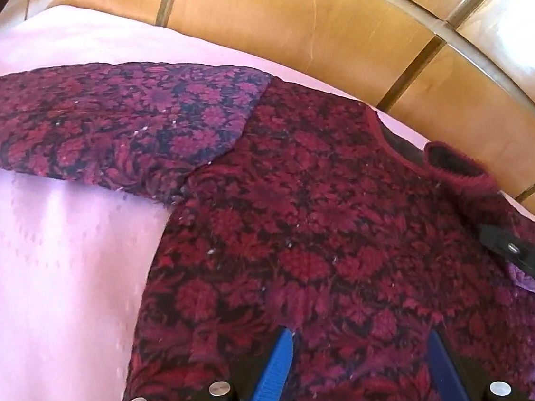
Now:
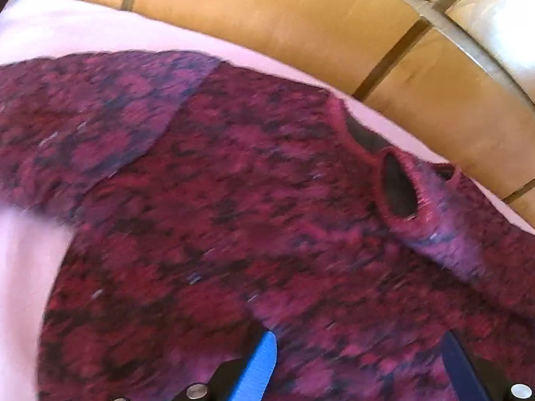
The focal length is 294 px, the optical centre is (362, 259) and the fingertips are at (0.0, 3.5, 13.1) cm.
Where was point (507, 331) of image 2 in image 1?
[526, 303]
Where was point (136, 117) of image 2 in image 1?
[217, 120]
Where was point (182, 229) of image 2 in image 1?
[273, 209]
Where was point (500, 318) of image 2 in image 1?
[520, 292]
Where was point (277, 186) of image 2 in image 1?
[338, 180]
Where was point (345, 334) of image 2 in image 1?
[403, 292]
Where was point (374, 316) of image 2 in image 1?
[422, 280]
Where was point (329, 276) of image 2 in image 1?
[386, 249]
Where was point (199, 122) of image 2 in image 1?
[269, 128]
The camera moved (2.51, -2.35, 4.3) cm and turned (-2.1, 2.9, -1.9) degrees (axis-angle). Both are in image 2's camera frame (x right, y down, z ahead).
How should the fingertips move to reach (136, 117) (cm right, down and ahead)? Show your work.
In image 1: (217, 120)
Lens distortion: too large to triangulate
Estimated depth ~ 11.7 cm
Right of the camera ~ -13.0 cm
Down from the camera ~ -8.2 cm
Offset = (right, down, depth) - fingertips = (-13.0, -8.2, 11.7) - (0.0, 3.5, 13.1) = (-13.0, -11.7, -1.4) cm
Would the fingertips close on that exact spot? no
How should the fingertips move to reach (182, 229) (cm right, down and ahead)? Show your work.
In image 1: (273, 209)
Lens distortion: too large to triangulate
Estimated depth ~ 11.8 cm
Right of the camera ~ -8.4 cm
Down from the camera ~ -1.4 cm
Offset = (right, down, depth) - fingertips = (-8.4, -1.4, 11.8) - (0.0, 3.5, 13.1) = (-8.4, -4.9, -1.3) cm
Would the fingertips close on that exact spot? no
